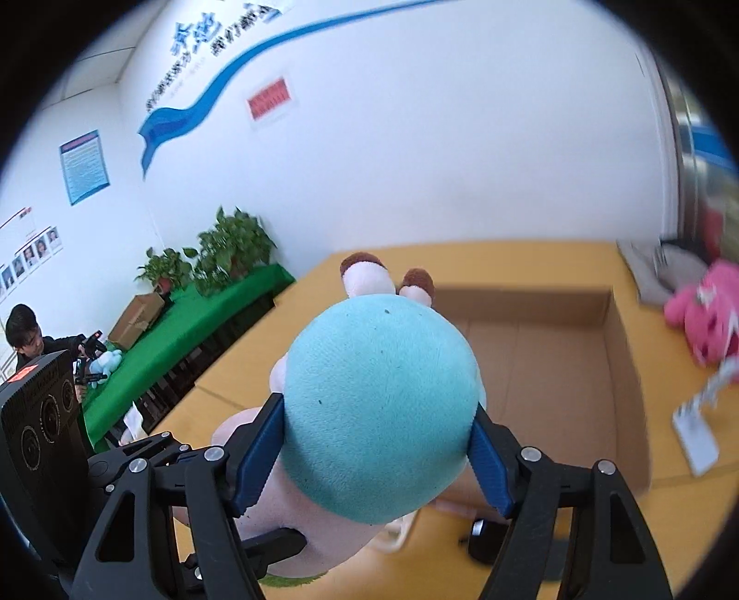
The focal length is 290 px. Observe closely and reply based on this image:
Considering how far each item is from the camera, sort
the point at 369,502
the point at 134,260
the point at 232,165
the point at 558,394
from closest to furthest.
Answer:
1. the point at 369,502
2. the point at 558,394
3. the point at 232,165
4. the point at 134,260

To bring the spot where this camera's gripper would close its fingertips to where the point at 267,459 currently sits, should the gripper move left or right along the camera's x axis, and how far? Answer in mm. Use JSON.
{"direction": "left", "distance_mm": 37}

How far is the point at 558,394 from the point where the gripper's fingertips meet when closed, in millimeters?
334

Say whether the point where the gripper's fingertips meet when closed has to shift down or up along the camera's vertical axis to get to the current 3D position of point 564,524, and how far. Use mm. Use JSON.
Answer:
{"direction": "down", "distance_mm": 171}

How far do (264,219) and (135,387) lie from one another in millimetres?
909

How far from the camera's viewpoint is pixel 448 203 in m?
0.858

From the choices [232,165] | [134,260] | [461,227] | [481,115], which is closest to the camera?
[481,115]

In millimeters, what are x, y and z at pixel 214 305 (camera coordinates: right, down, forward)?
(-686, -70, 1093)

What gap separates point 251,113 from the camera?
89.2cm

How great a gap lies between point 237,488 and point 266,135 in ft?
4.153

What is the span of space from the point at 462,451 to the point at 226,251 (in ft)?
4.128

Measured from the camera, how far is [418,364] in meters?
0.096

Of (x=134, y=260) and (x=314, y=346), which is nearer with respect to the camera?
(x=314, y=346)

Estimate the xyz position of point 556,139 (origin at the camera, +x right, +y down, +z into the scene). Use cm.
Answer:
(54.6, -54.4, 58.8)

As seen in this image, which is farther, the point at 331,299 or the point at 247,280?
the point at 247,280

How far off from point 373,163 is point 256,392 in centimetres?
80.4

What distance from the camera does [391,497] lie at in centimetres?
9.1

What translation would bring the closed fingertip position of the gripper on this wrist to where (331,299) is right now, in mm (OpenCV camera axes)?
(-118, -97, 661)

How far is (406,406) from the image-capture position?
0.091m

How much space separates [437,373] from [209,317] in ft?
3.794

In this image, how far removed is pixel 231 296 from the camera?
1.122 m

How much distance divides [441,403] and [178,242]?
6.848 feet

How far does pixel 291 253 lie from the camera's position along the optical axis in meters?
1.247

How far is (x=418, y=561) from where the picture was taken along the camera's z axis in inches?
8.50

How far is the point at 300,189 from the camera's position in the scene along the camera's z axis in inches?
40.88

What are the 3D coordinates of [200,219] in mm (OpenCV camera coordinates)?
(-1005, -595, 1365)

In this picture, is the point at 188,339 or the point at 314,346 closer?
the point at 314,346
